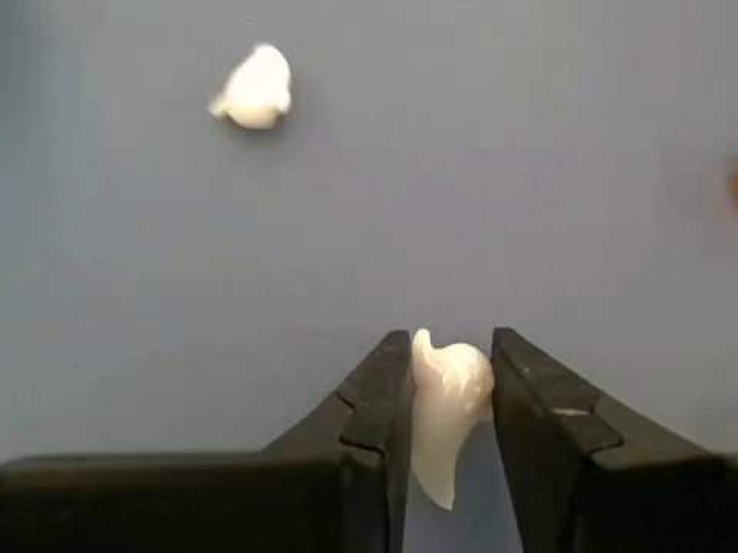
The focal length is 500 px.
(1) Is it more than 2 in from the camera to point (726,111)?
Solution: yep
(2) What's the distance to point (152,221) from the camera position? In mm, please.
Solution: 136 mm
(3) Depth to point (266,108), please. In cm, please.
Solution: 13.5 cm
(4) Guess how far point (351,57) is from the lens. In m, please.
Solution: 0.151 m
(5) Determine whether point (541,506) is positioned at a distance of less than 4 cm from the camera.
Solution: nope
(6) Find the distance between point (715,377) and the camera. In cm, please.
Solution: 11.1 cm
